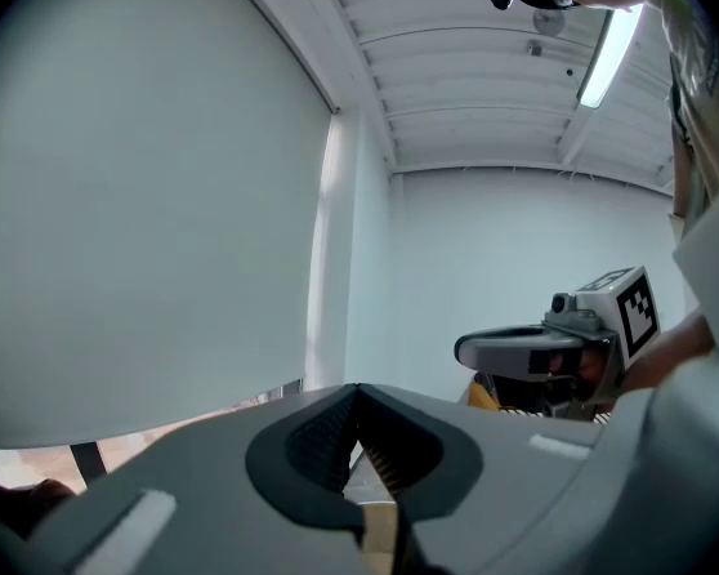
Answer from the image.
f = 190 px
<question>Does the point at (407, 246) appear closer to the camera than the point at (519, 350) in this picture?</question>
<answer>no</answer>
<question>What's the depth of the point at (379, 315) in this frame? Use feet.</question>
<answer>4.7 feet</answer>
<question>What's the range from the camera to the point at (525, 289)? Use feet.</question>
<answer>4.7 feet</answer>
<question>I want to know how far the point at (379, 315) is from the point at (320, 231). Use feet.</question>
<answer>2.5 feet</answer>
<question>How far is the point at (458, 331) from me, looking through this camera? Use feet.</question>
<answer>5.3 feet</answer>
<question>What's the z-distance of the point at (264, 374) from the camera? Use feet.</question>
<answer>2.1 feet</answer>
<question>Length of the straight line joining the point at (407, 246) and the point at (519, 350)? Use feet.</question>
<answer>6.1 feet</answer>
